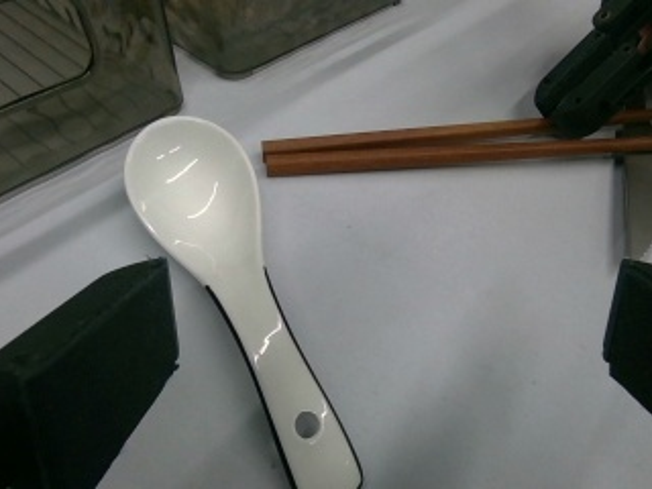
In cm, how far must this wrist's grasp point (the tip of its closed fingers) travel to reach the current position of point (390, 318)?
3.6

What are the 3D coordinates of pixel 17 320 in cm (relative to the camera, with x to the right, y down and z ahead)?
(-9.3, 2.3, 13.7)

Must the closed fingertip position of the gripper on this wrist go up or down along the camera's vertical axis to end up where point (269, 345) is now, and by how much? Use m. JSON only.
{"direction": "down", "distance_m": 0.020}

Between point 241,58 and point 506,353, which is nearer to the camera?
point 506,353

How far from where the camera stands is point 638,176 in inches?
7.35

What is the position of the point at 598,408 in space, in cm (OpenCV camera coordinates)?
(8.2, 5.0, 12.9)

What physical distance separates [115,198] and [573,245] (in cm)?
17.6

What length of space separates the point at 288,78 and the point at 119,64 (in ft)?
0.271

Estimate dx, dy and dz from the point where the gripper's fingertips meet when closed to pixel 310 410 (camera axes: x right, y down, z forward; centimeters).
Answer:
(-2.0, 3.5, 0.0)

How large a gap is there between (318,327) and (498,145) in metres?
0.113

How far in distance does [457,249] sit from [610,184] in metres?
0.088

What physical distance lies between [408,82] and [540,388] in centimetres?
16.3

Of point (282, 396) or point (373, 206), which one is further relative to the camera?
point (373, 206)

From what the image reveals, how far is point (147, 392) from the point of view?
77mm

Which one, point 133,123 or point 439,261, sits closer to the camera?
point 439,261

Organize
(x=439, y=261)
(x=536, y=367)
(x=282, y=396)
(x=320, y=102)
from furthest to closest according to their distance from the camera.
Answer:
(x=320, y=102)
(x=439, y=261)
(x=536, y=367)
(x=282, y=396)

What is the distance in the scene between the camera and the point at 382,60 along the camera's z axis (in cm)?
24.1

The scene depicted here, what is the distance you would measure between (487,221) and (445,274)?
0.034m

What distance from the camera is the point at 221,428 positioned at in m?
0.121

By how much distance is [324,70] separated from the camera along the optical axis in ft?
0.756

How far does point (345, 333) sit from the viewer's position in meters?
0.140

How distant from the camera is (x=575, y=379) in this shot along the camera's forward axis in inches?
5.28

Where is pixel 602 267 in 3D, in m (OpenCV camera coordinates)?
(0.105, 0.009, 0.162)

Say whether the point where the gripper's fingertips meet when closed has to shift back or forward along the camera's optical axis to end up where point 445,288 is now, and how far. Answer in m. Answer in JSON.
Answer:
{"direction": "forward", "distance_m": 0.040}

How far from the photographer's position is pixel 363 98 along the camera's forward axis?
0.218 metres

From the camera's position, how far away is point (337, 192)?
17.7 cm

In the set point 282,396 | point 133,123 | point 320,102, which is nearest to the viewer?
point 282,396
